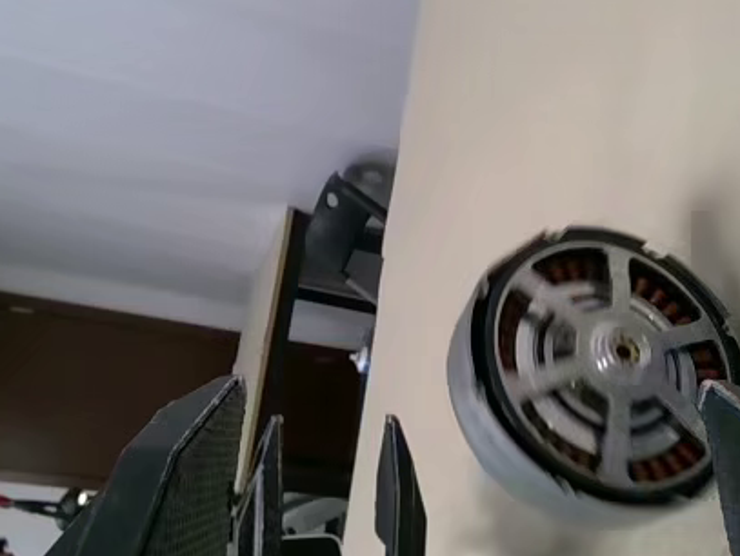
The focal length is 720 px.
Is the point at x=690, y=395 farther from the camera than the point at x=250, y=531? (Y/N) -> N
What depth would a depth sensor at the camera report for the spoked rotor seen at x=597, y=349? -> Along the camera's viewing axis, the spoked rotor seen at x=597, y=349 is 194 millimeters out.
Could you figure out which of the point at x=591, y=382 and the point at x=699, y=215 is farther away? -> When the point at x=591, y=382 and the point at x=699, y=215 are compared by camera distance, the farther is the point at x=699, y=215.
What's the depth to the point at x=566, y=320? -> The range from the camera to the point at x=566, y=320 is 198 millimeters.
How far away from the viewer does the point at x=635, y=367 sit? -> Seen from the camera, the point at x=635, y=367 lies at a depth of 192 millimeters.
